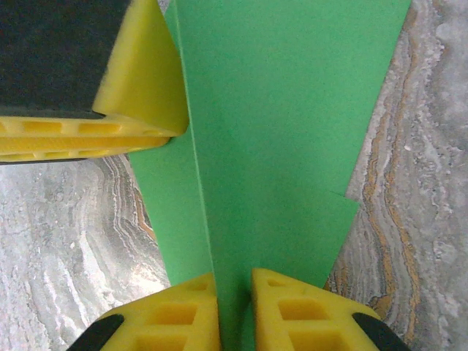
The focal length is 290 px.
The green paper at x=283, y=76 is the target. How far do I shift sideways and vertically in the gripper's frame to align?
1.7 centimeters right, 6.0 centimeters up
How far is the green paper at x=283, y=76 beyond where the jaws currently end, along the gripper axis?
4.4 centimeters
